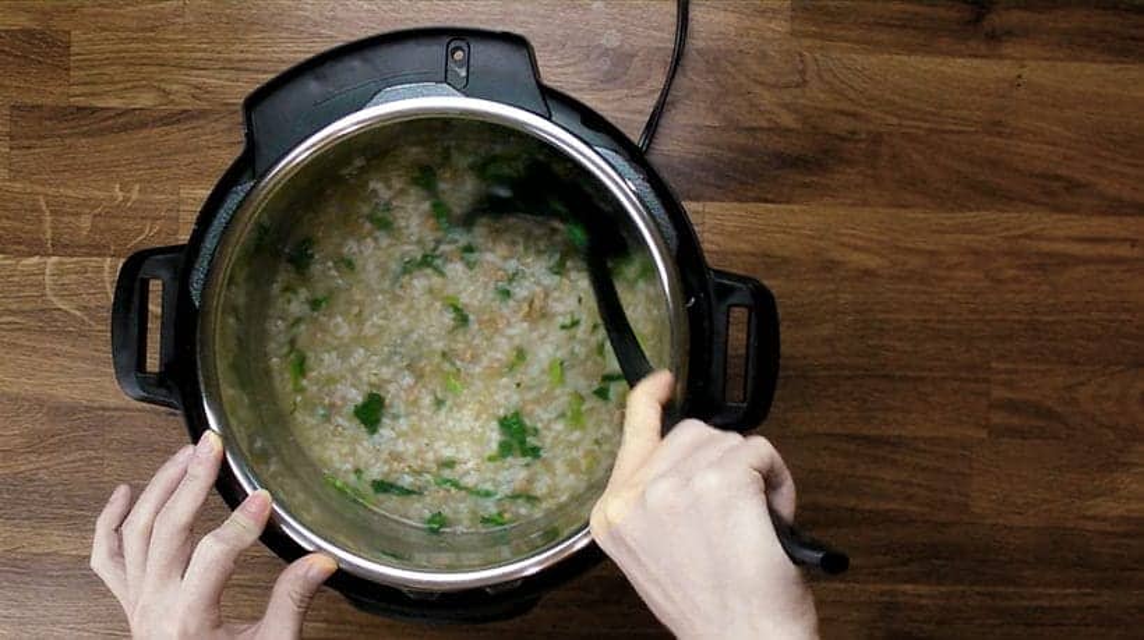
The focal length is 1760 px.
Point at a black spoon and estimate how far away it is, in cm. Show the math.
Position in the image: (613, 313)
Opposite edges: (521, 173), (825, 572)
Size in pixels = √((825 - 521)² + (572 - 173)²) = 502 px
True size ≈ 26.1 cm
Distance = focal length × true size / size in pixels = 1760 × 26.1 / 502 = 91.5 cm
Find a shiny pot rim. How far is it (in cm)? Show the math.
Position in the image: (322, 147)
Opposite edges: (339, 565), (502, 105)
Size in pixels = √((502 - 339)² + (565 - 105)²) = 488 px
True size ≈ 23.4 cm
Distance = focal length × true size / size in pixels = 1760 × 23.4 / 488 = 84.4 cm
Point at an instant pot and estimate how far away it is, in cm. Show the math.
Position in the image: (374, 117)
Opposite edges: (123, 279), (770, 301)
Size in pixels = √((770 - 123)² + (301 - 279)²) = 647 px
True size ≈ 31.9 cm
Distance = focal length × true size / size in pixels = 1760 × 31.9 / 647 = 86.8 cm
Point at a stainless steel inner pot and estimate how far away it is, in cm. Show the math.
Position in the image: (274, 439)
Opposite edges: (366, 577), (420, 101)
Size in pixels = √((420 - 366)² + (577 - 101)²) = 479 px
True size ≈ 24.0 cm
Distance = focal length × true size / size in pixels = 1760 × 24.0 / 479 = 88.2 cm
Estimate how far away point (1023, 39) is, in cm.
100.5
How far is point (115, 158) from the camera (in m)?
1.003
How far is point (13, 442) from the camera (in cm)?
101.4
